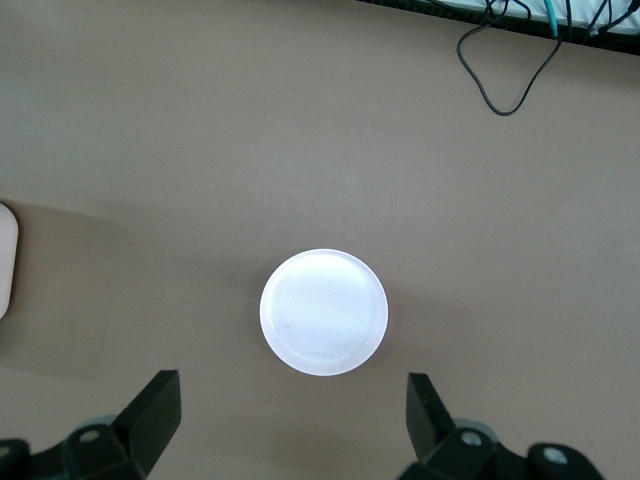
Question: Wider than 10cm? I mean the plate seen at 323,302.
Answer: yep

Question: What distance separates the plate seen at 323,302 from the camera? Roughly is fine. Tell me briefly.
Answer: In camera coordinates, the plate seen at 323,302 has a depth of 56cm.

